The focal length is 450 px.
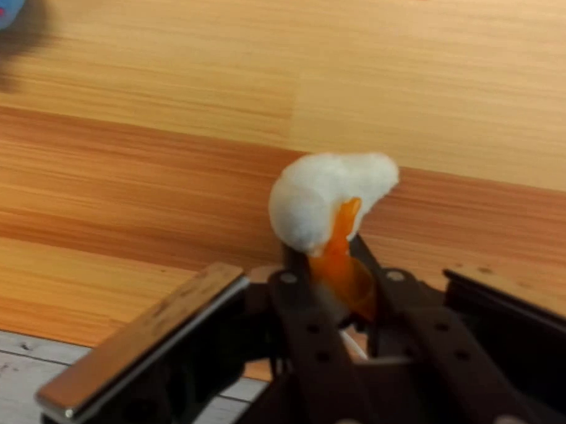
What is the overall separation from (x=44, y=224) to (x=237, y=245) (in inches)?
3.70

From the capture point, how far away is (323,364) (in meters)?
0.086

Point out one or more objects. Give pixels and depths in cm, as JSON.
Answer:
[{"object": "bear plush toy", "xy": [311, 185], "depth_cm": 15.4}, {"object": "wooden countertop", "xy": [163, 61], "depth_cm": 18.7}]

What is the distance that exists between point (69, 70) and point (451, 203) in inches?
6.79

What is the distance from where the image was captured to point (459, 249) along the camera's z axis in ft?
0.665

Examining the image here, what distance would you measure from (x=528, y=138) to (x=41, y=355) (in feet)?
0.790

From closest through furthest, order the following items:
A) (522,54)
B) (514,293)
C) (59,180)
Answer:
1. (514,293)
2. (522,54)
3. (59,180)

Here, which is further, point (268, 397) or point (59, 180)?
point (59, 180)

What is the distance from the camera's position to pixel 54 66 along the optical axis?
7.44 inches

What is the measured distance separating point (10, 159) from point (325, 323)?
0.578 ft

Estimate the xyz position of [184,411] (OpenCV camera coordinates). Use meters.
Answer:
(-0.022, 0.044, 0.099)

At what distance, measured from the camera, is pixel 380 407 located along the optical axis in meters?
0.085

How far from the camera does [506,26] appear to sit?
0.578ft

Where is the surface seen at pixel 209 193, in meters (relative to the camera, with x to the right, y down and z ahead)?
(-0.033, -0.009, 0.202)

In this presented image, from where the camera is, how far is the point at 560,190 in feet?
0.632

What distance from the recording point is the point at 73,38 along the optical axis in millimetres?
185

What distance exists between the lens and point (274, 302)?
0.116m

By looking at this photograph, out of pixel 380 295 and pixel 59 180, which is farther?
pixel 59 180
